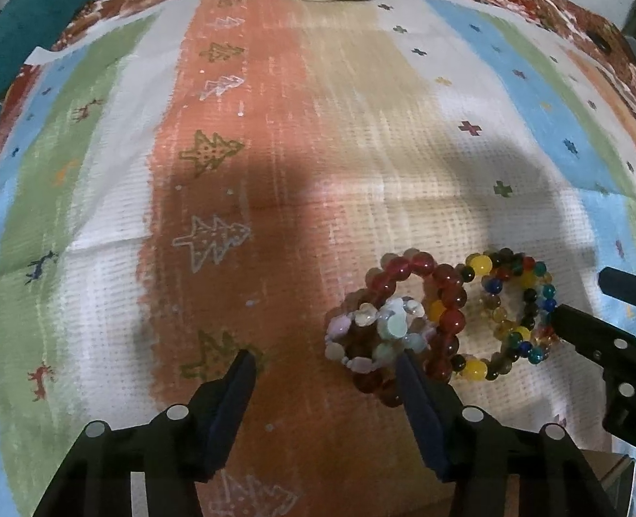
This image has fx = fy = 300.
Q: Looking at this photo, would you say the spot at pixel column 488, row 150 is nearer to the camera than the spot at pixel column 199, row 259? (yes/no)
A: No.
Q: Looking at this photo, would you say the spot at pixel column 168, row 131 is nearer to the camera than the spot at pixel column 352, row 53? (yes/no)
A: Yes.
Q: Looking at this photo, would you say the spot at pixel column 537, row 161 is nearer to the camera than the spot at pixel column 272, row 372? (yes/no)
A: No.
Q: camera to the spot at pixel column 237, row 266 distance pls
Roughly is fine. Say it as you would aloud.
A: Fifteen centimetres.
